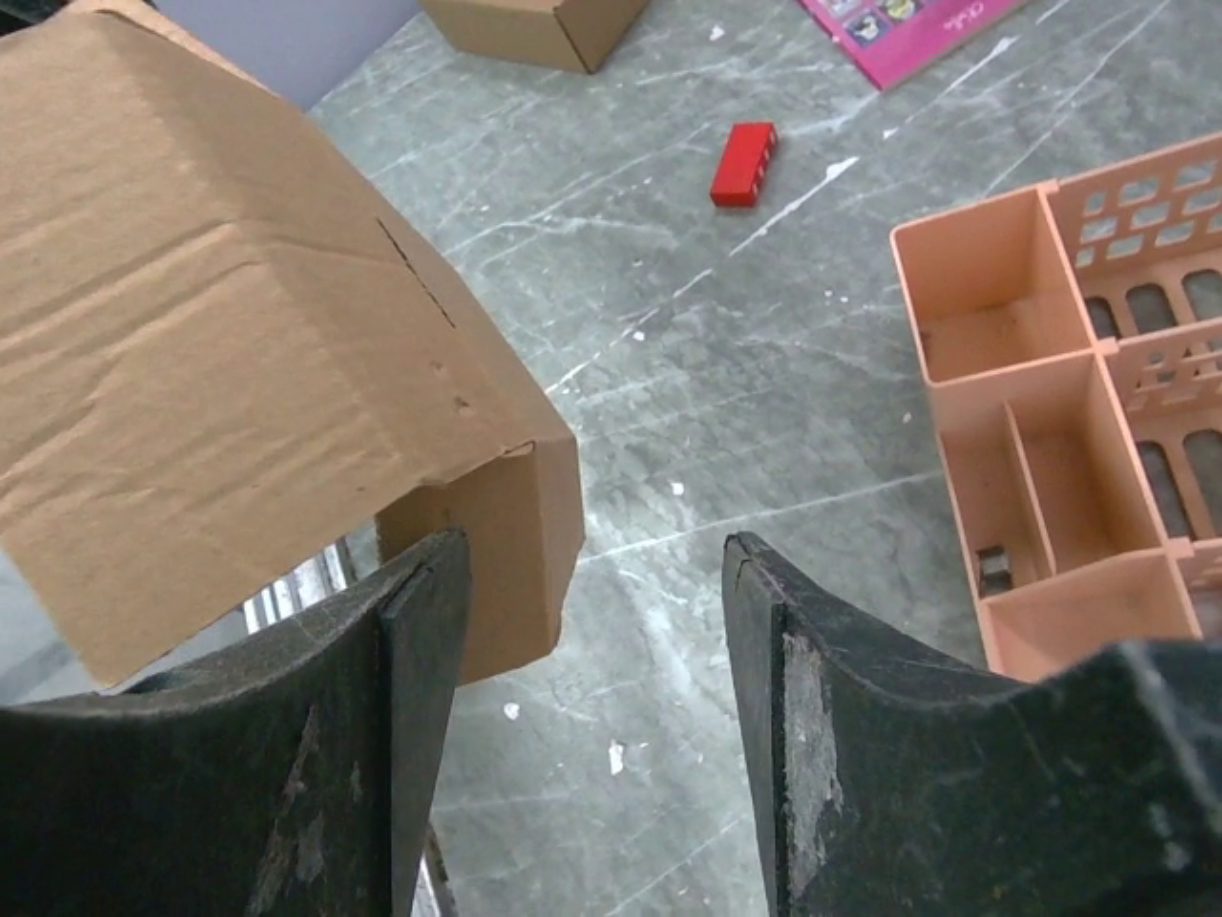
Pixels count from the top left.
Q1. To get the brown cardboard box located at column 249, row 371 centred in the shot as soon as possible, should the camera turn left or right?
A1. left

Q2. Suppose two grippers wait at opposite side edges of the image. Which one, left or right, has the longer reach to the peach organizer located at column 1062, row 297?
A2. left

